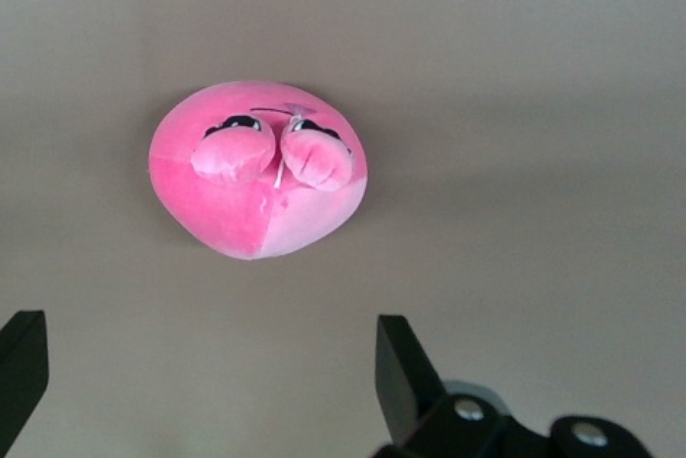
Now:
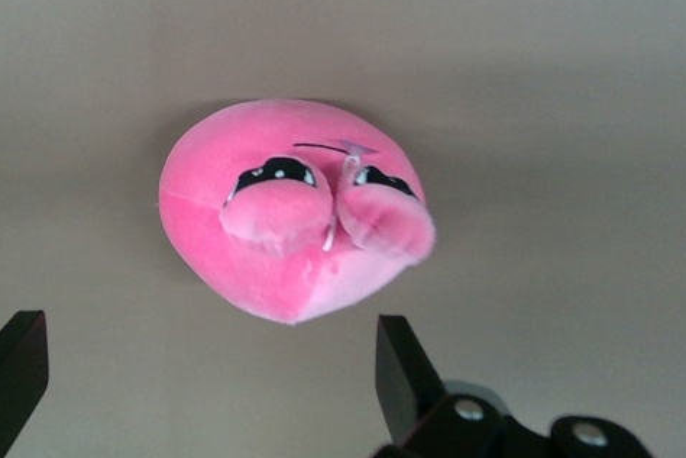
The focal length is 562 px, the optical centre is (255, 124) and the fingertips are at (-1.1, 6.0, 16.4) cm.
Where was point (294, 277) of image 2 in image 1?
[254, 212]
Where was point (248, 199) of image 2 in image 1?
[210, 141]
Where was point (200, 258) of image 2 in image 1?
[181, 206]
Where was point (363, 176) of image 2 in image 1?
[300, 125]
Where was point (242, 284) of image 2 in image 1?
[215, 224]
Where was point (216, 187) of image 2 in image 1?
[190, 145]
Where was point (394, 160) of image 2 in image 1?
[333, 120]
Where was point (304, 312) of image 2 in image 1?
[265, 242]
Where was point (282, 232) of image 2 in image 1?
[234, 162]
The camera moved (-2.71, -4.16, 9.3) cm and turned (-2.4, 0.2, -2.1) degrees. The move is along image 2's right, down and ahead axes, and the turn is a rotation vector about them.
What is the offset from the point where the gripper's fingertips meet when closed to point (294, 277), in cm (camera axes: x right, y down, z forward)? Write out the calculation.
Same point in image 1: (254, 212)
Lens distortion: small
Corrected for the turn = (254, 212) rotated by (2.4, -0.2, 2.1) degrees = (249, 188)
Parallax in y = 188 - 277 = -89 px
Pixels from centre = 188 - 124 = 64 px
Depth = (focal length * move down - pixels from centre * move ahead) / parallax = (562 * (-4.16) - 64 * 9.3) / (-89) = (-2337.92 - 595.2) / (-89) = -2933.12 / (-89) = 33.0 cm
Right of the camera = (x - centre x) * depth / focal length = (294 - 255) * 33.0 / 562 = 2.3 cm
Down from the camera = (y - centre y) * depth / focal length = (277 - 124) * 33.0 / 562 = 9.0 cm
Offset = (right, down, depth) - fingertips = (2.3, 9.0, 33.0) - (-1.1, 6.0, 16.4) = (3.4, 3.0, 16.6) cm
Would the fingertips close on that exact spot? no
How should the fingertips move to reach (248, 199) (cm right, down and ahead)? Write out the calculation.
Same point in image 1: (210, 141)
Lens distortion: small
Corrected for the turn = (210, 141) rotated by (2.4, -0.2, 2.1) degrees = (208, 116)
Parallax in y = 116 - 199 = -83 px
Pixels from centre = 116 - 124 = -8 px
Depth = (focal length * move down - pixels from centre * move ahead) / parallax = (562 * (-4.16) - (-8) * 9.3) / (-83) = (-2337.92 - (-74.4)) / (-83) = -2263.52 / (-83) = 27.3 cm
Right of the camera = (x - centre x) * depth / focal length = (248 - 255) * 27.3 / 562 = -0.3 cm
Down from the camera = (y - centre y) * depth / focal length = (199 - 124) * 27.3 / 562 = 3.6 cm
Offset = (right, down, depth) - fingertips = (-0.3, 3.6, 27.3) - (-1.1, 6.0, 16.4) = (0.8, -2.4, 10.9) cm
Would the fingertips close on that exact spot? no
